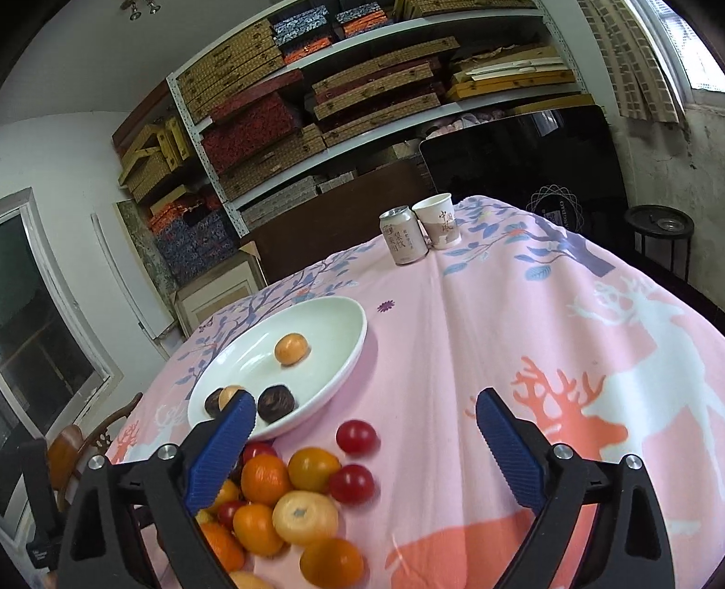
Of the drink can at x=403, y=237 and the white plate at x=337, y=316, the one farther from the camera is the drink can.
Of the paper cup at x=439, y=220 and the surface at x=198, y=427, the one farther from the camera is the paper cup at x=439, y=220.
Of the surface at x=143, y=380 and the surface at x=221, y=324, the one farther from the camera is the surface at x=143, y=380.
Of the surface at x=127, y=371 and the surface at x=275, y=533, the one farther from the camera is the surface at x=127, y=371.
